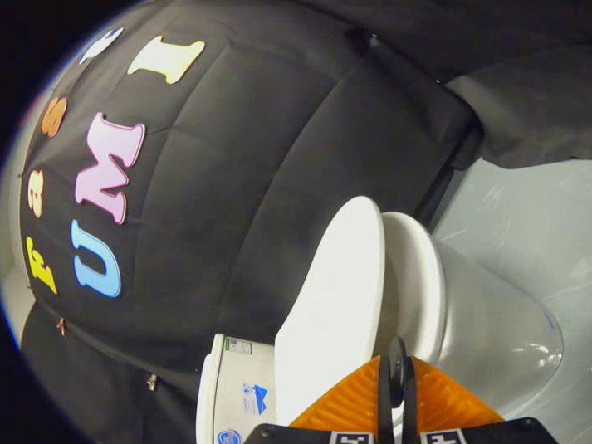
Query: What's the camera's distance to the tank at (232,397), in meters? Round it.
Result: 0.47 metres
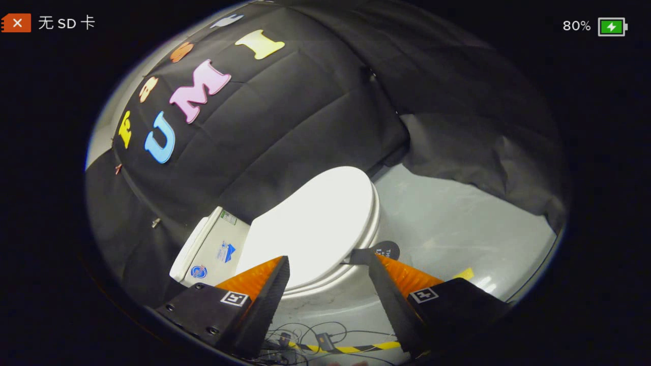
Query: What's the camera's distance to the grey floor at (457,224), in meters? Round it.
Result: 0.60 metres
